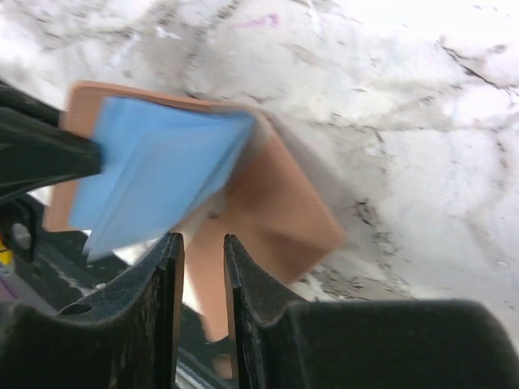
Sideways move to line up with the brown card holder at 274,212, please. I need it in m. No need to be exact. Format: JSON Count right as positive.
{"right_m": 0.04}

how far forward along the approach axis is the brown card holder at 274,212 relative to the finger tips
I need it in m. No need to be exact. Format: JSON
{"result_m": 0.03}

